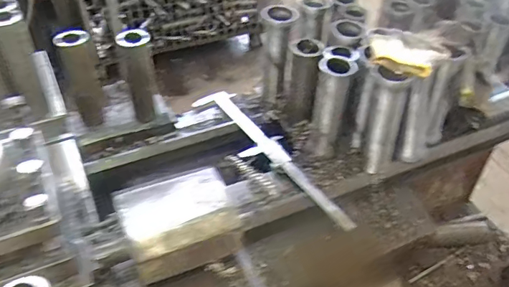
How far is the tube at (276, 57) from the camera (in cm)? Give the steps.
Edges: (273, 4), (273, 102)
Physical size ≈ 18.6 cm
Apparent size = 102 - 4 = 98 px
Focal length ≈ 470 px
Distance = focal length * physical size / apparent size = 470 * 18.6 / 98 = 89.2 cm
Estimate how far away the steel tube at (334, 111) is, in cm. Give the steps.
Edges: (341, 57), (313, 153)
Physical size ≈ 16.9 cm
Apparent size = sqrt((341 - 313)^2 + (153 - 57)^2) = 100 px
Distance = focal length * physical size / apparent size = 470 * 16.9 / 100 = 79.4 cm
